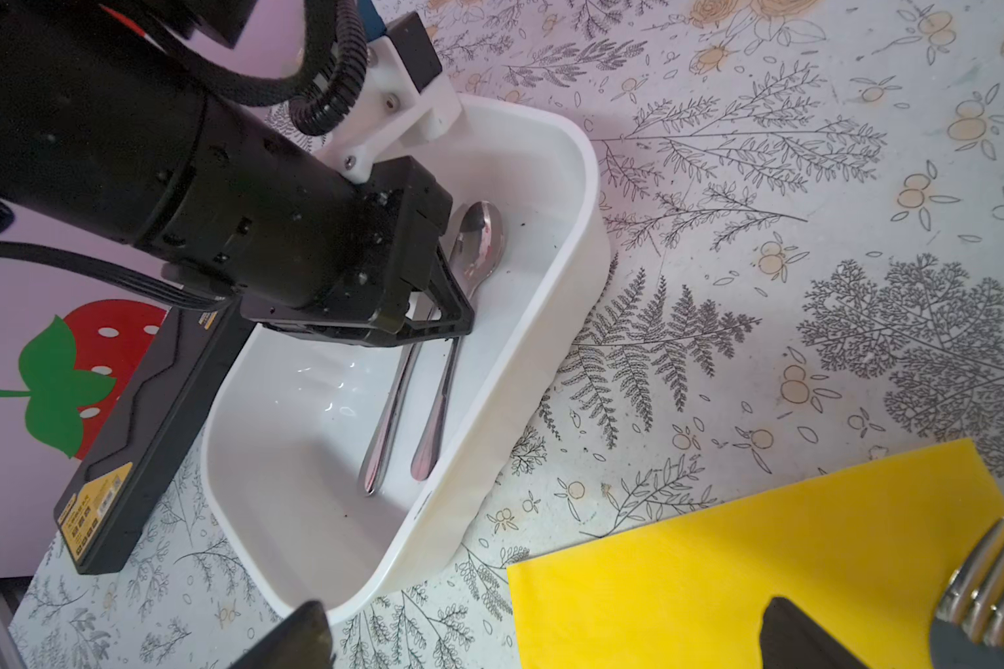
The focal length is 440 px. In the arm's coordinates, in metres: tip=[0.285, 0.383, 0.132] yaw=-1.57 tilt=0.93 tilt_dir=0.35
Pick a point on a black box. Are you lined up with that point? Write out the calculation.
Black box: pixel (128, 435)
Going straight down, the gripper lands at: (649, 595)
Gap right in the image ≈ -0.405 m
Gap up in the image ≈ 0.103 m
Image right, in the arm's axes = (cos(yaw), sin(yaw)) = (cos(-1.57), sin(-1.57)) = (0.001, -1.000)
Image up, in the arm's axes = (-sin(yaw), cos(yaw)) = (1.000, 0.001)
Move = gap right · image right + gap up · image up = -0.405 · (0.001, -1.000) + 0.103 · (1.000, 0.001) = (0.103, 0.405) m
New position = tip + move = (0.285, 0.383) + (0.103, 0.405) = (0.388, 0.788) m
Length of the move = √(0.103² + 0.405²) = 0.418 m
Lined up (within 0.02 m)? 0.418 ≥ 0.02, so no
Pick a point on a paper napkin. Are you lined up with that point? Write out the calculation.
Paper napkin: pixel (659, 639)
Going straight down, the gripper lands at: (649, 595)
Gap right in the image ≈ 0.003 m
Gap up in the image ≈ -0.016 m
Image right, in the arm's axes = (cos(yaw), sin(yaw)) = (cos(-1.57), sin(-1.57)) = (0.001, -1.000)
Image up, in the arm's axes = (-sin(yaw), cos(yaw)) = (1.000, 0.001)
Move = gap right · image right + gap up · image up = 0.003 · (0.001, -1.000) + (-0.016) · (1.000, 0.001) = (-0.016, -0.003) m
New position = tip + move = (0.285, 0.383) + (-0.016, -0.003) = (0.269, 0.380) m
Length of the move = √((-0.016)² + (-0.003)²) = 0.016 m
Lined up (within 0.02 m)? 0.016 < 0.02, so yes
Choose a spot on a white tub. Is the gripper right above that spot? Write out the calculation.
White tub: pixel (581, 217)
Going straight down, the gripper lands at: (649, 595)
Gap right in the image ≈ -0.002 m
Gap up in the image ≈ 0.137 m
Image right, in the arm's axes = (cos(yaw), sin(yaw)) = (cos(-1.57), sin(-1.57)) = (0.001, -1.000)
Image up, in the arm's axes = (-sin(yaw), cos(yaw)) = (1.000, 0.001)
Move = gap right · image right + gap up · image up = -0.002 · (0.001, -1.000) + 0.137 · (1.000, 0.001) = (0.137, 0.002) m
New position = tip + move = (0.285, 0.383) + (0.137, 0.002) = (0.422, 0.385) m
Length of the move = √(0.137² + 0.002²) = 0.137 m
Lined up (within 0.02 m)? 0.137 ≥ 0.02, so no
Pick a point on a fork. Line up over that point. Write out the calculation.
Fork: pixel (972, 664)
Going straight down, the gripper lands at: (649, 595)
Gap right in the image ≈ 0.106 m
Gap up in the image ≈ -0.018 m
Image right, in the arm's axes = (cos(yaw), sin(yaw)) = (cos(-1.57), sin(-1.57)) = (0.001, -1.000)
Image up, in the arm's axes = (-sin(yaw), cos(yaw)) = (1.000, 0.001)
Move = gap right · image right + gap up · image up = 0.106 · (0.001, -1.000) + (-0.018) · (1.000, 0.001) = (-0.018, -0.106) m
New position = tip + move = (0.285, 0.383) + (-0.018, -0.106) = (0.267, 0.277) m
Length of the move = √((-0.018)² + (-0.106)²) = 0.108 m
Lined up already (within 0.02 m)? 0.108 ≥ 0.02, so no
